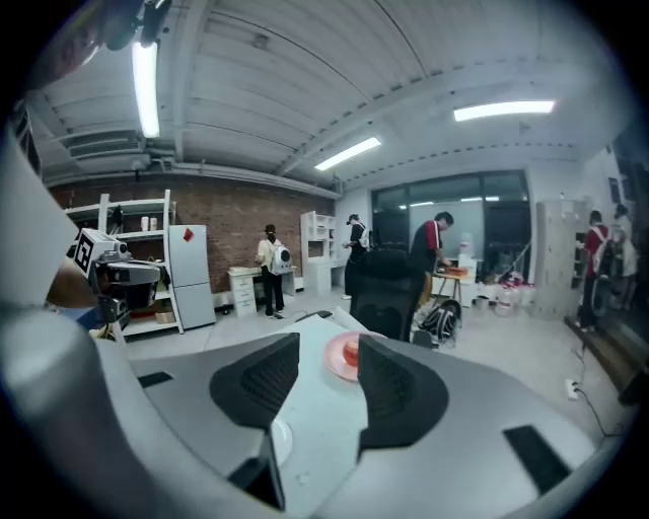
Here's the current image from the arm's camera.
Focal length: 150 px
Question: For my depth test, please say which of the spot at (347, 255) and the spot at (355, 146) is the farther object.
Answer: The spot at (347, 255) is further away.

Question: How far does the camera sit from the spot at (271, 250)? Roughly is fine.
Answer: The depth is 2.4 meters.

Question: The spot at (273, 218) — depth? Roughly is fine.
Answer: That's 3.2 meters.

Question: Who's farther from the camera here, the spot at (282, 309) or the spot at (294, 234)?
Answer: The spot at (294, 234).

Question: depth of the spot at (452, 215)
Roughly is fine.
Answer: Roughly 2.7 meters.

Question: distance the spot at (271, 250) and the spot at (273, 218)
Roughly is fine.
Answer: Roughly 1.1 meters in a straight line.

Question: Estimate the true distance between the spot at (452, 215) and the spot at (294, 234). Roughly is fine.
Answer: Close to 3.6 meters.

